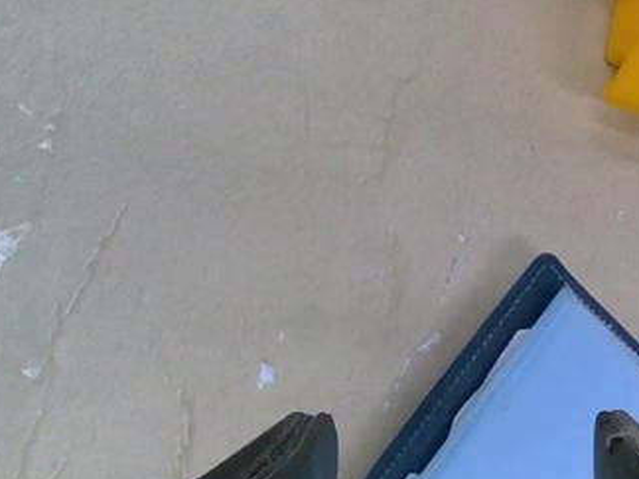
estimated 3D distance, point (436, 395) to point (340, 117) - 0.095 metres
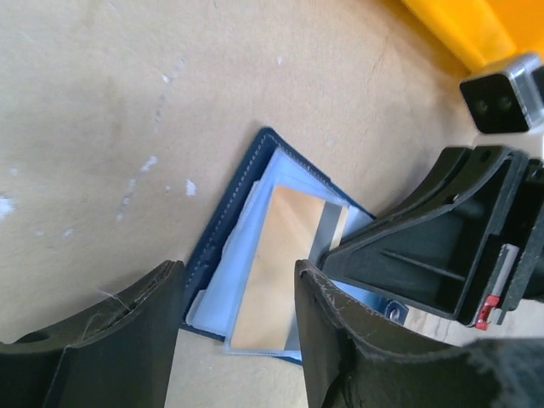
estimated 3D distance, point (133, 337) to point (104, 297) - 0.073 metres
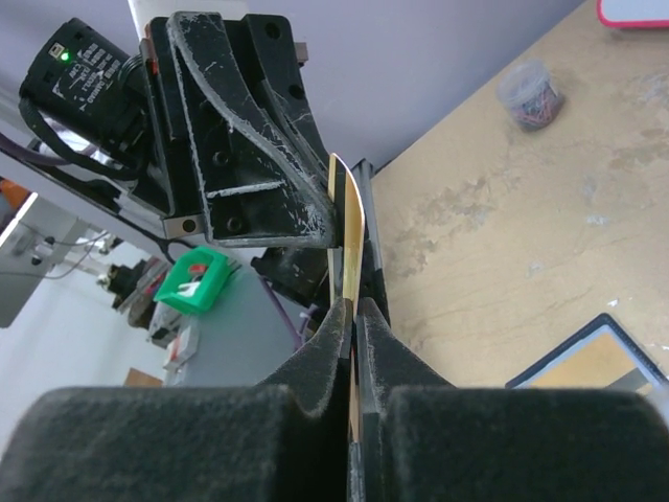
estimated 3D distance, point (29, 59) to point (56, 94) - 0.543 metres
